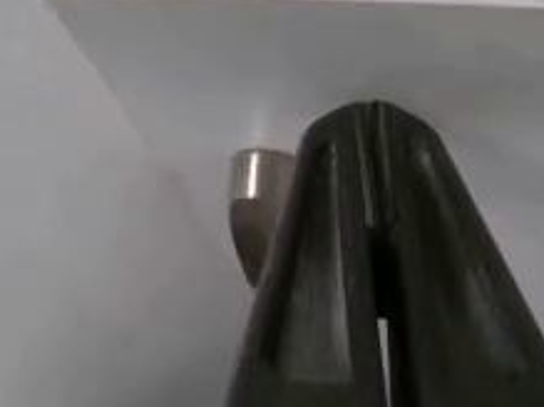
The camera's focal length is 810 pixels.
point-to-point distance the point at (135, 276)–the point at (48, 31) (millimetres)	356
the point at (48, 31) distance to camera (millimetres)	1071
the point at (160, 214) camera depth (millimetres)	970
the point at (40, 199) depth estimate (millimetres)	1008
the point at (162, 239) range from camera (millimetres)	966
the point at (135, 276) observed depth (millimetres)	967
